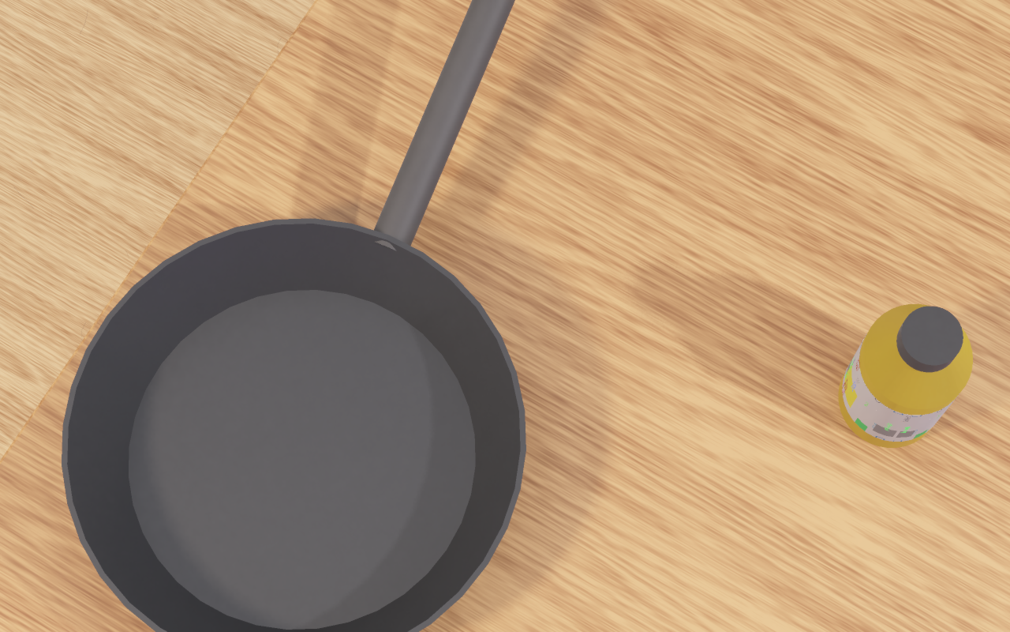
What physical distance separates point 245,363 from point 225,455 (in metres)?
0.052

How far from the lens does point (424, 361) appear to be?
3.629ft

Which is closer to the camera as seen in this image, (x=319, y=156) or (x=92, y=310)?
(x=319, y=156)

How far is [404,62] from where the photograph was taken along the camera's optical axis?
3.811 feet

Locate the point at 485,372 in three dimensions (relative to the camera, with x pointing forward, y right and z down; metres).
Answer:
(1.080, -0.010, 0.030)

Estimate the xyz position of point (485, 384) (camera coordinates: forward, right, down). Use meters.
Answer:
(1.082, -0.010, 0.036)

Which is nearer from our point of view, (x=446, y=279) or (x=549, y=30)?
(x=446, y=279)

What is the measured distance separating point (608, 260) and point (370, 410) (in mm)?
156

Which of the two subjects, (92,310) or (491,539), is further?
(92,310)

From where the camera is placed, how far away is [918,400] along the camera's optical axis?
1011mm

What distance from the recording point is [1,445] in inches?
68.12

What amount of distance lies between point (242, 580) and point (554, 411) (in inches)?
7.42

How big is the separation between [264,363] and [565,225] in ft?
0.599

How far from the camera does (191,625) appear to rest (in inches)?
40.96

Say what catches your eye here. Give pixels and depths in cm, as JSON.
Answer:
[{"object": "bottle", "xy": [905, 374], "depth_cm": 100.3}]

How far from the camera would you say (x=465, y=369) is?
1095mm

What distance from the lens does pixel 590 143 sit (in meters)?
1.147

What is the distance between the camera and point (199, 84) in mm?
1826
